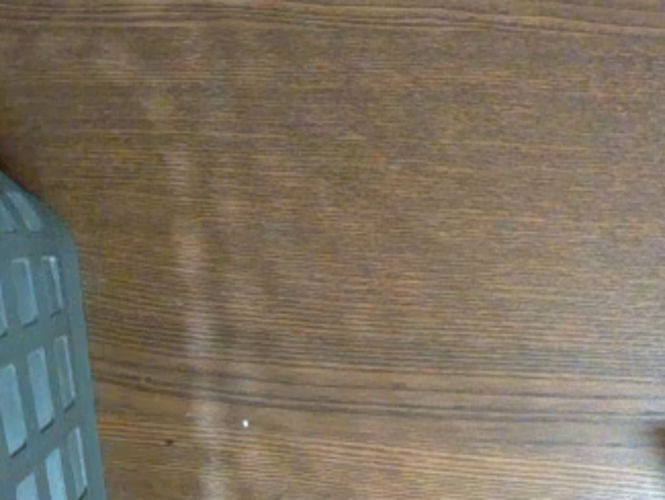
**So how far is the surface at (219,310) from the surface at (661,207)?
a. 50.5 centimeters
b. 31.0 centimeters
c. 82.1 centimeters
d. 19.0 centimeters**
d

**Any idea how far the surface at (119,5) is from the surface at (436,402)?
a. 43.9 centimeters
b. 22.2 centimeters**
b

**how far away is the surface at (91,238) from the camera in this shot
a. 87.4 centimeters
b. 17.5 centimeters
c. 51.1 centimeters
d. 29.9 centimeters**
d

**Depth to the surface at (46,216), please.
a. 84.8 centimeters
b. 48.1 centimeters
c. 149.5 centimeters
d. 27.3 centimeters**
d

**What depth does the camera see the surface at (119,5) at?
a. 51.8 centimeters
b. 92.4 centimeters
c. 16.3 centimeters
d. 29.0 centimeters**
d

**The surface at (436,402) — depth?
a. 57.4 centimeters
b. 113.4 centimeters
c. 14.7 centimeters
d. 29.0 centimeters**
d

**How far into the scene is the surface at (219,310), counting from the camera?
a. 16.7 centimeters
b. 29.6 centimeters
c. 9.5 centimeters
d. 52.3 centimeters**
b

